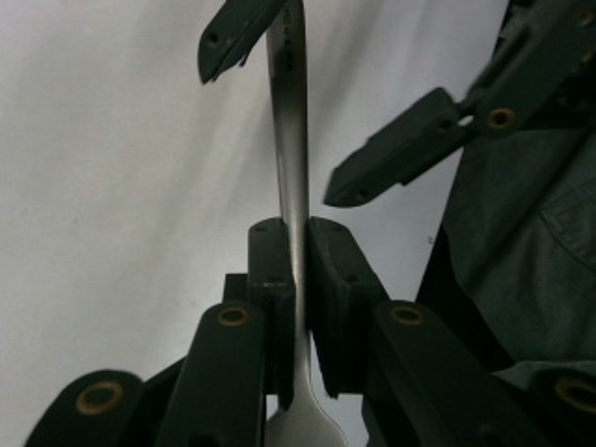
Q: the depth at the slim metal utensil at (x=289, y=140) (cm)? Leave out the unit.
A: 9.8
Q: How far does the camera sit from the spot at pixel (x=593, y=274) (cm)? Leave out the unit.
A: 24.7
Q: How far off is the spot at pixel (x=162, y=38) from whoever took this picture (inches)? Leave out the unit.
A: 6.6
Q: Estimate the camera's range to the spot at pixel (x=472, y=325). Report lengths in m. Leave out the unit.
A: 0.240
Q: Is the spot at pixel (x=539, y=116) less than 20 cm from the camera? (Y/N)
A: Y
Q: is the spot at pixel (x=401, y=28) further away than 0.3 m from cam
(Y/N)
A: N
